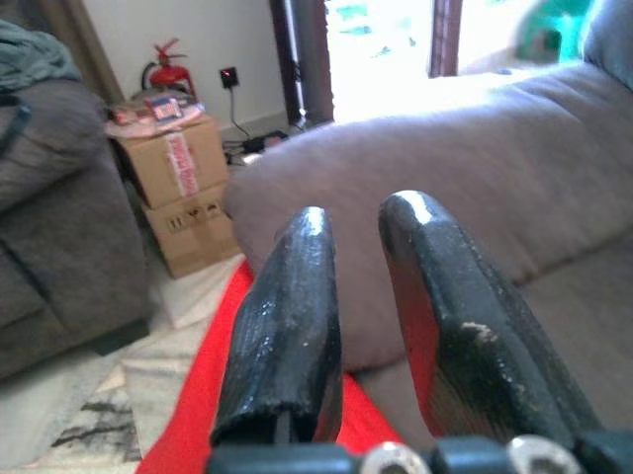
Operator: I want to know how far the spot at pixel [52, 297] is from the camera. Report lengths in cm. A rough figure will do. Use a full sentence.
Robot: The distance from the camera to the spot at pixel [52, 297] is 83 cm.
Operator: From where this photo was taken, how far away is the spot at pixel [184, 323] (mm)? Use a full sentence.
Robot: The spot at pixel [184, 323] appears at a camera distance of 1039 mm.
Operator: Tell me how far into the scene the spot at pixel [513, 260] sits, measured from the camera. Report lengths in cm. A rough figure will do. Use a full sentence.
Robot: The distance between the lens and the spot at pixel [513, 260] is 41 cm.
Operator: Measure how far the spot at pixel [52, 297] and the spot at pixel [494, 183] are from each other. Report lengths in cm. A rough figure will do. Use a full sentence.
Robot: The vector from the spot at pixel [52, 297] to the spot at pixel [494, 183] has a length of 86 cm.
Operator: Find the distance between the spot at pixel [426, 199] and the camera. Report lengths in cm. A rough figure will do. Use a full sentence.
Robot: Relative to the camera, the spot at pixel [426, 199] sits at a depth of 8 cm.
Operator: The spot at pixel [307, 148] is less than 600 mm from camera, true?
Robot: Yes.
